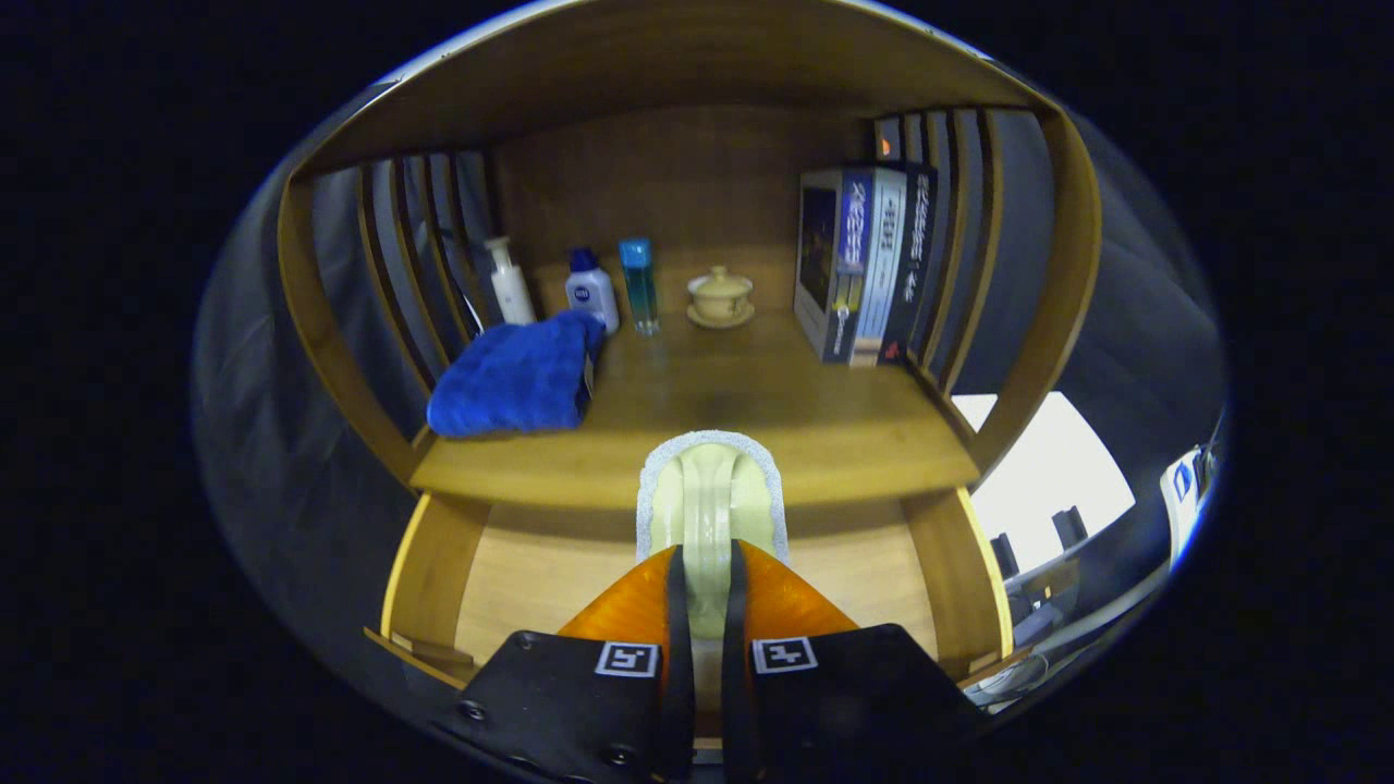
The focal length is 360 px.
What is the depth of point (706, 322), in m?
0.459
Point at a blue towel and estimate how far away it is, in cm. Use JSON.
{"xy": [512, 379], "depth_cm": 30.2}
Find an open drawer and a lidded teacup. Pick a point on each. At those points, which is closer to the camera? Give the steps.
Open drawer: pixel (545, 577), depth ≈ 30.7 cm
Lidded teacup: pixel (720, 294), depth ≈ 42.7 cm
Compare the depths: 30.7 < 42.7
Answer: open drawer
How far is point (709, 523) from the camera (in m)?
0.147
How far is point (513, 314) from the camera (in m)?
0.436
